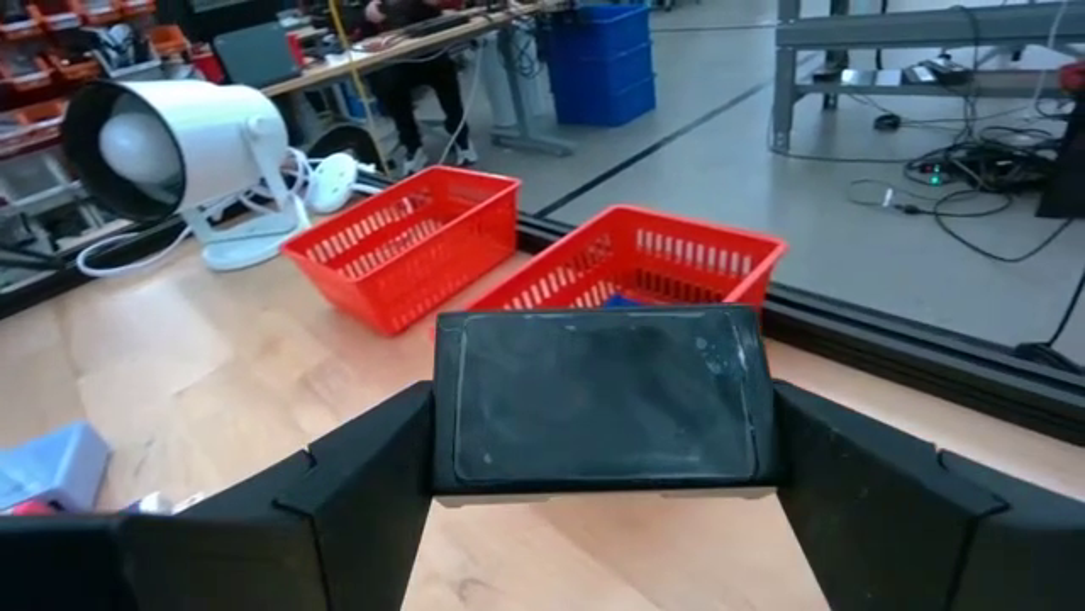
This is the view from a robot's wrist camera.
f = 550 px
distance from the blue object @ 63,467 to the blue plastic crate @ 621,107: 319 centimetres
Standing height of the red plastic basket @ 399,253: 5 centimetres
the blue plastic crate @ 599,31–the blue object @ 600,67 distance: 18 centimetres
